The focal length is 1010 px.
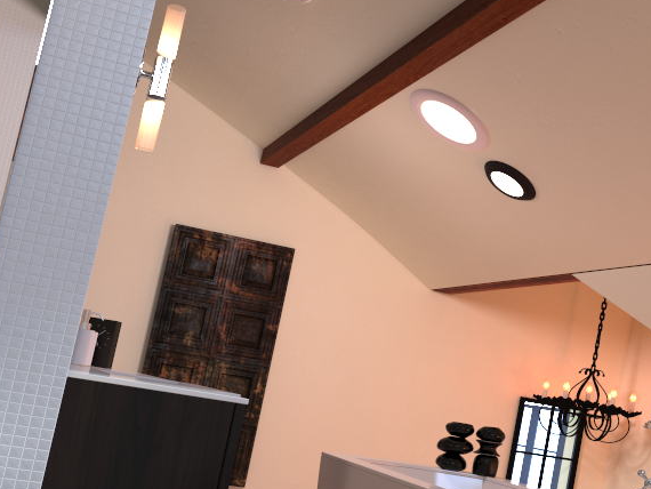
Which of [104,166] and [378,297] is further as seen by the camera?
[378,297]

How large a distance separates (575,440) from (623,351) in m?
0.63

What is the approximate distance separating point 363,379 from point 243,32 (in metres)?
2.11

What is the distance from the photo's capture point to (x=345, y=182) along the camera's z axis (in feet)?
17.0

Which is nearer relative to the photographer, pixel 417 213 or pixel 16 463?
pixel 16 463

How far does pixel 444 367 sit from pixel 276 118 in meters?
1.75

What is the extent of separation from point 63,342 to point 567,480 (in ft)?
15.4

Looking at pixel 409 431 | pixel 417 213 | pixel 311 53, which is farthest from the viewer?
pixel 409 431

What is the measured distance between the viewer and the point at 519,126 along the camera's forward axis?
357 centimetres

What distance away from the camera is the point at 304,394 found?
17.8 feet

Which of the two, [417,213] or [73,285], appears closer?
[73,285]

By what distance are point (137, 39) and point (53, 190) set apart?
312 mm

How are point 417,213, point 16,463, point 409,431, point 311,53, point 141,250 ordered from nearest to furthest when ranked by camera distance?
point 16,463
point 311,53
point 417,213
point 141,250
point 409,431

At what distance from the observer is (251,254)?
5.35 metres

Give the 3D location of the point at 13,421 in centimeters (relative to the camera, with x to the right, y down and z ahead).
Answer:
(-52, 30, 170)

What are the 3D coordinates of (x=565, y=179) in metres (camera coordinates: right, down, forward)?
(0.87, -0.23, 3.66)

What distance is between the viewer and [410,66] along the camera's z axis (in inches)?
139

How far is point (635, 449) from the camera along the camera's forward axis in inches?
225

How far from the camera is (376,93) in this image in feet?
12.8

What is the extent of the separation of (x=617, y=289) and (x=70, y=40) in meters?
2.78

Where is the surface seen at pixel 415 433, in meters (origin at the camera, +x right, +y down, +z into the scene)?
(0.50, 1.06, 5.61)

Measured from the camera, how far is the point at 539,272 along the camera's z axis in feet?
14.7

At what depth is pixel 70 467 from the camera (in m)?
1.96
